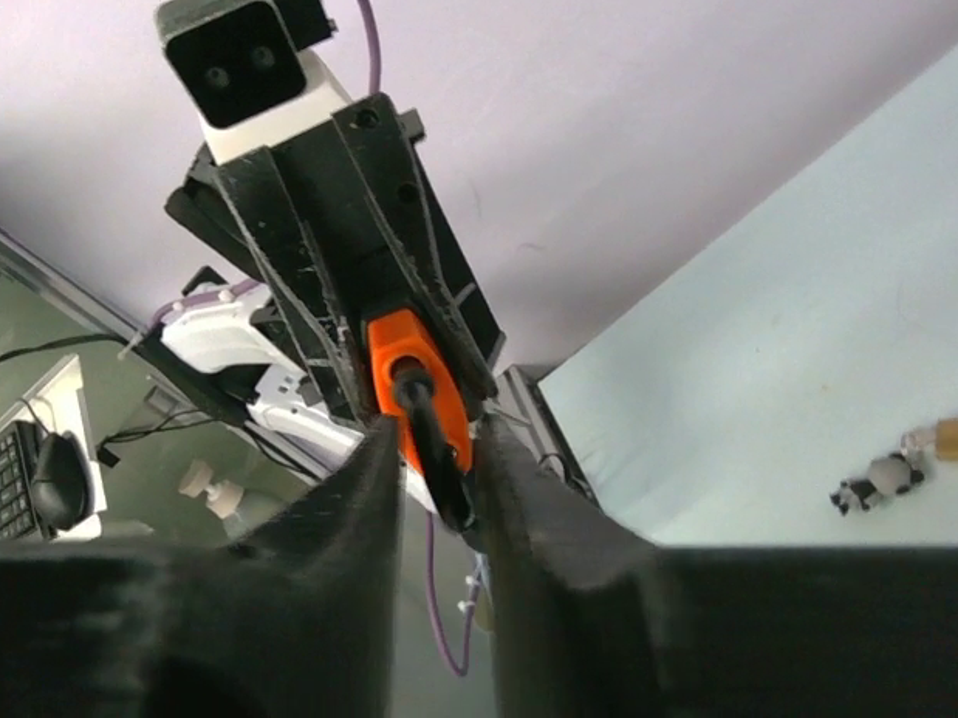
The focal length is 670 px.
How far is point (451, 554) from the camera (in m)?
0.733
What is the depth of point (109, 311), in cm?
76.3
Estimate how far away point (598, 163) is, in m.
0.783
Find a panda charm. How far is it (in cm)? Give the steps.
Position in the image: (895, 477)
Edge pixels: (834, 504), (917, 463)
Size in the image = √((917 − 834)² + (504 − 463)²) = 93 px
Physical size ≈ 6.0 cm
Depth = focal length × physical size / size in the image = 670 × 6.0 / 93 = 43.2 cm
